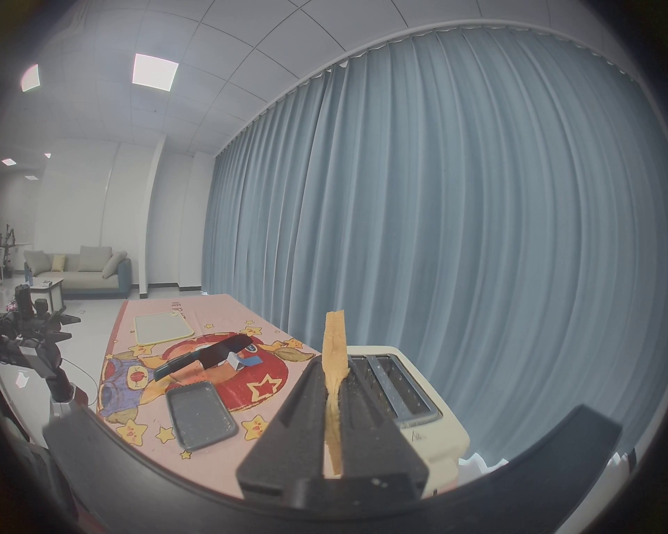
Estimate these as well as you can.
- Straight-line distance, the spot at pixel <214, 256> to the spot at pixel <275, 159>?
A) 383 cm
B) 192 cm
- B
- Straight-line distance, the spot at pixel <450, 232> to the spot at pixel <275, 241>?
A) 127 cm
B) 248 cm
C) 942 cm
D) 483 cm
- A
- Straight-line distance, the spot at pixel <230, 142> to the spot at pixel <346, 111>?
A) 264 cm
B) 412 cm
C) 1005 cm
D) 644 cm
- A
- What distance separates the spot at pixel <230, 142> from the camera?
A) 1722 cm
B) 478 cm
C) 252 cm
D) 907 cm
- C
